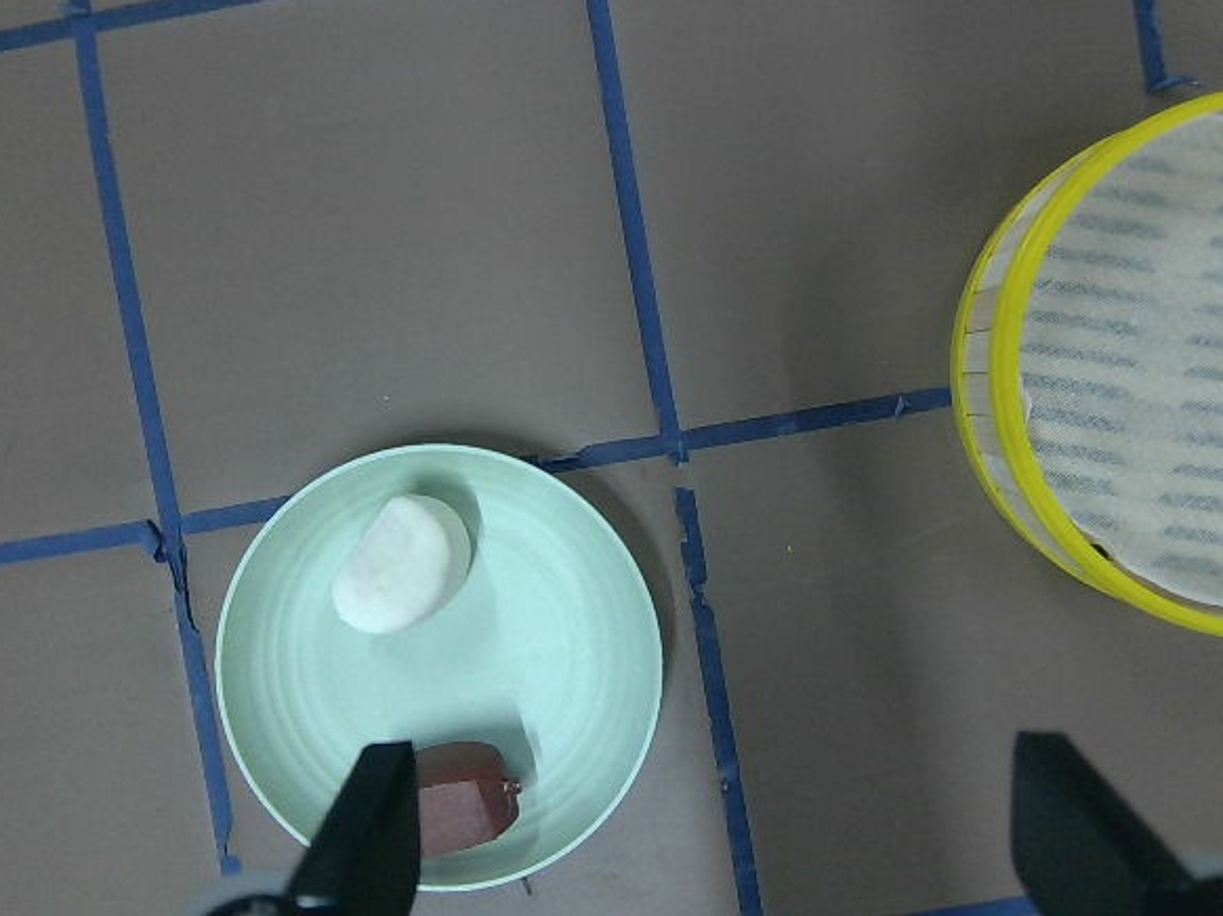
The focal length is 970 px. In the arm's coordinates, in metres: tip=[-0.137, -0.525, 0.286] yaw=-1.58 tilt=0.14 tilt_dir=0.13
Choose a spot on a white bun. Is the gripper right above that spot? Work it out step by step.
White bun: pixel (400, 561)
Going straight down, the gripper lands at: (677, 554)
Error right in the image ≈ -0.120 m
Error up in the image ≈ 0.003 m
Image right, in the arm's axes = (cos(yaw), sin(yaw)) = (cos(-1.58), sin(-1.58)) = (-0.009, -1.000)
Image up, in the arm's axes = (-sin(yaw), cos(yaw)) = (1.000, -0.009)
Move = error right × image right + error up × image up = -0.120 × (-0.009, -1.000) + 0.003 × (1.000, -0.009) = (0.004, 0.120) m
Target = tip + move = (-0.137, -0.525) + (0.004, 0.120) = (-0.133, -0.405) m
Distance to move = √(0.004² + 0.120²) = 0.120 m
Lined up (within 0.02 m)? 0.120 ≥ 0.02, so no
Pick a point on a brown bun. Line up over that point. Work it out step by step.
Brown bun: pixel (461, 807)
Going straight down, the gripper lands at: (677, 554)
Error right in the image ≈ -0.096 m
Error up in the image ≈ -0.103 m
Image right, in the arm's axes = (cos(yaw), sin(yaw)) = (cos(-1.58), sin(-1.58)) = (-0.009, -1.000)
Image up, in the arm's axes = (-sin(yaw), cos(yaw)) = (1.000, -0.009)
Move = error right × image right + error up × image up = -0.096 × (-0.009, -1.000) + (-0.103) × (1.000, -0.009) = (-0.102, 0.097) m
Target = tip + move = (-0.137, -0.525) + (-0.102, 0.097) = (-0.239, -0.428) m
Distance to move = √((-0.102)² + 0.097²) = 0.141 m
Lined up to begin with (within 0.02 m)? 0.141 ≥ 0.02, so no
